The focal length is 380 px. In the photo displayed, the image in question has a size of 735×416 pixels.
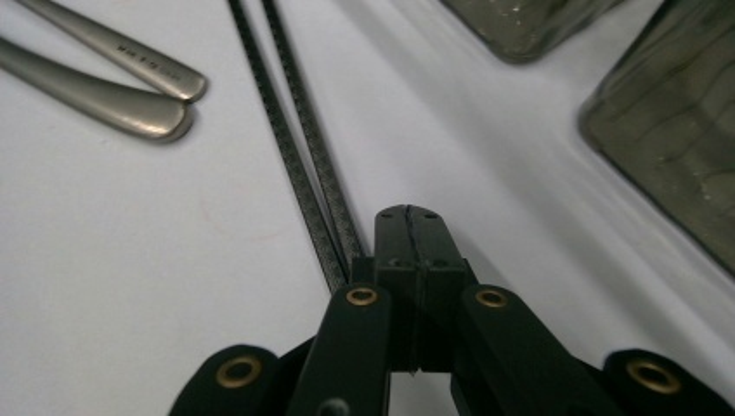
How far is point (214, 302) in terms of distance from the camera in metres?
0.11

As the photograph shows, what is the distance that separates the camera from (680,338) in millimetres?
95

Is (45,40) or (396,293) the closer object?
(396,293)

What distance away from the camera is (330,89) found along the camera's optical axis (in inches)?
5.10

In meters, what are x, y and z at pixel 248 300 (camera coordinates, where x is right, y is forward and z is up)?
(-0.034, 0.109, -0.027)

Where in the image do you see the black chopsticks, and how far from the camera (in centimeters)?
(288,148), 12.4 centimeters

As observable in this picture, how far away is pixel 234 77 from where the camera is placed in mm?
135

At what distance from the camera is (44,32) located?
151mm

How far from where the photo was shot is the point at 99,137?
0.13 metres

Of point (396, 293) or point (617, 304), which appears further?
point (617, 304)

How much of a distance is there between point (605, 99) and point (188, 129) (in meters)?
0.13

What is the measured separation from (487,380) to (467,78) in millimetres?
100

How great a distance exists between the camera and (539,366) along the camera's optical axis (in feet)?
0.17

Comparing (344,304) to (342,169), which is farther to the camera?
(342,169)

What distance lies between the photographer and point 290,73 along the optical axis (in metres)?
0.13

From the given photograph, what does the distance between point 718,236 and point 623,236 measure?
0.85 inches

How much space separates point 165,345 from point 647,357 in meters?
0.11

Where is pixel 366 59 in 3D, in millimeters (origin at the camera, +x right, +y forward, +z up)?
(0, 132, 52)
